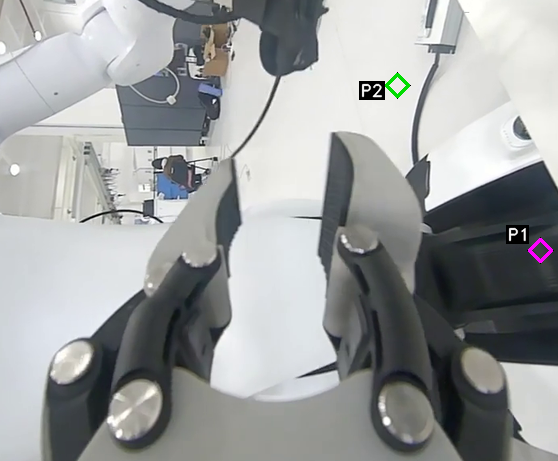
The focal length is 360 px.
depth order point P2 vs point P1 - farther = point P2
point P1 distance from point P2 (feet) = 3
